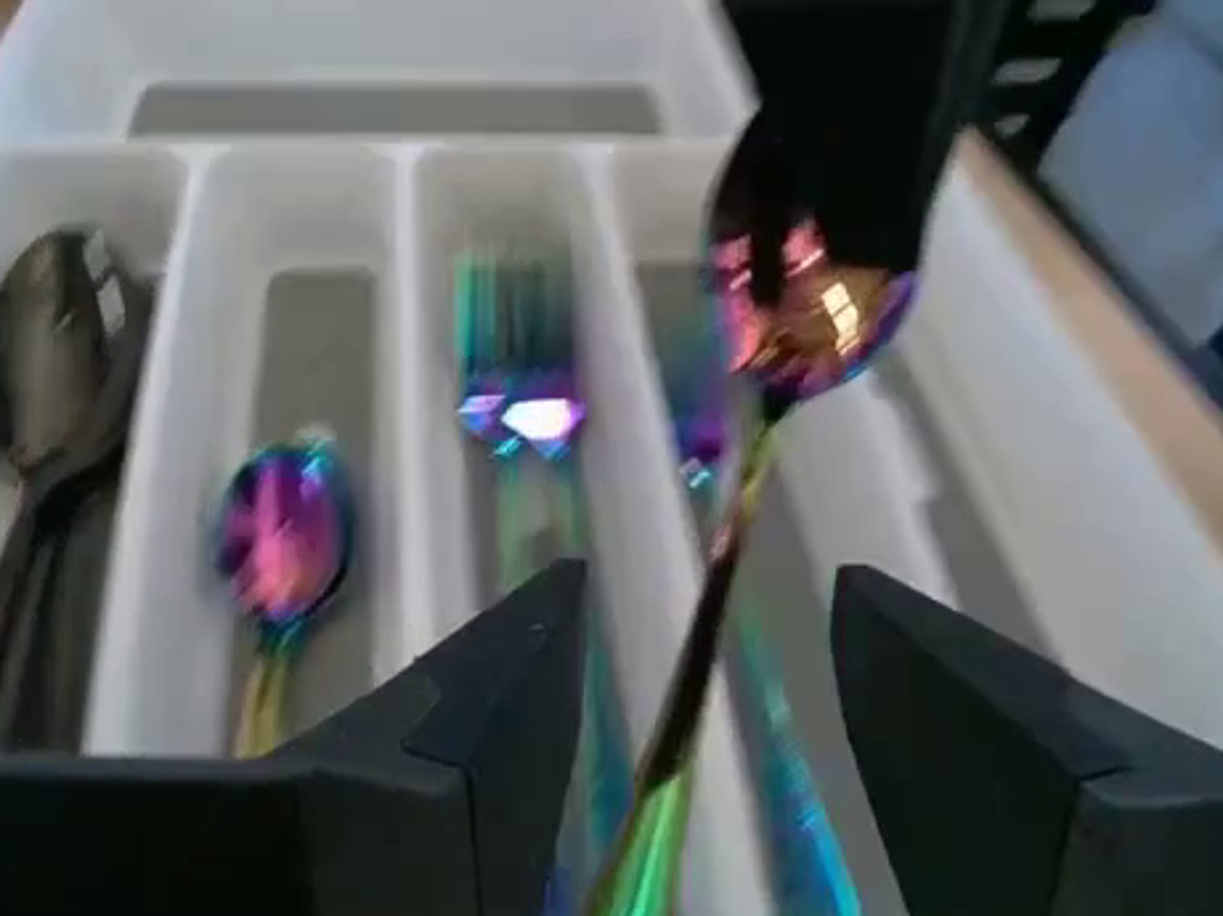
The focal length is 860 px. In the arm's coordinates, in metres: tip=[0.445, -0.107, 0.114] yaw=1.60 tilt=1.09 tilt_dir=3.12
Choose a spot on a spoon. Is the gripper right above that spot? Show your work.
Spoon: at (285, 521)
Going straight down, the gripper lands at: (631, 865)
Gap right in the image ≈ -0.085 m
Gap up in the image ≈ 0.069 m
Image right, in the arm's axes = (cos(yaw), sin(yaw)) = (cos(1.60), sin(1.60)) = (-0.029, 1.000)
Image up, in the arm's axes = (-sin(yaw), cos(yaw)) = (-1.000, -0.029)
Move = gap right × image right + gap up × image up = -0.085 × (-0.029, 1.000) + 0.069 × (-1.000, -0.029) = (-0.067, -0.087) m
New position = tip + move = (0.445, -0.107) + (-0.067, -0.087) = (0.378, -0.194) m
Length of the move = √((-0.067)² + (-0.087)²) = 0.110 m
Lined up (within 0.02 m)? 0.110 ≥ 0.02, so no
